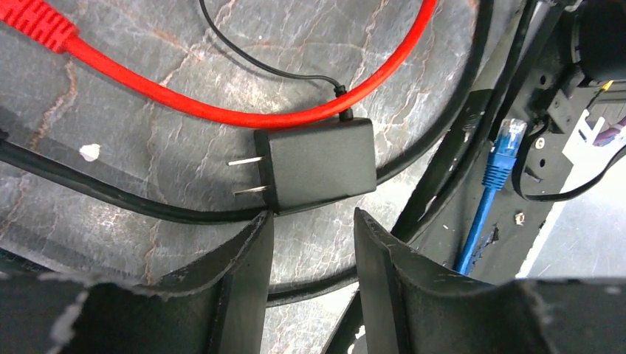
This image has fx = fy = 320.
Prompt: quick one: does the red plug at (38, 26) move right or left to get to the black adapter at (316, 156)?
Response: right

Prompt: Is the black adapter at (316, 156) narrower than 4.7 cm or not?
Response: Yes

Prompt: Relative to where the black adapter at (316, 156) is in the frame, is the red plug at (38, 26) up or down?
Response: up

